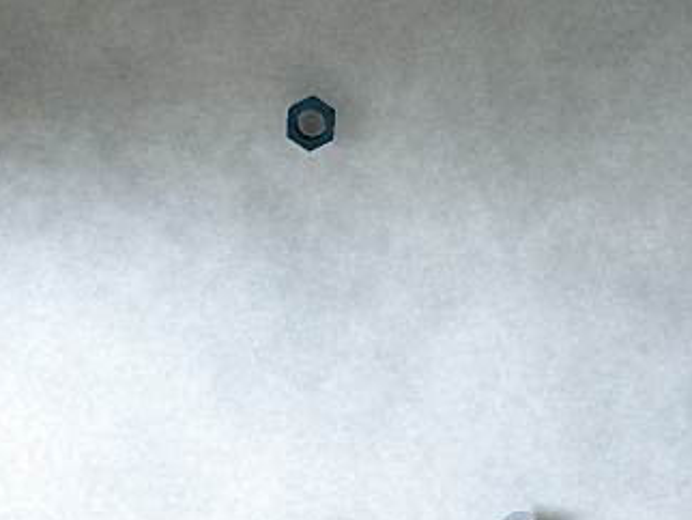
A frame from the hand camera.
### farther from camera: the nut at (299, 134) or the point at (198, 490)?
the point at (198, 490)

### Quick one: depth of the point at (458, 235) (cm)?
about 35.9 centimeters

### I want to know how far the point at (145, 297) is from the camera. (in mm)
about 372 millimeters

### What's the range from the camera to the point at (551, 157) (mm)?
about 348 millimeters

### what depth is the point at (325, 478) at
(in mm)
about 393 millimeters

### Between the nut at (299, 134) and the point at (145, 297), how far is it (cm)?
about 8.8 centimeters

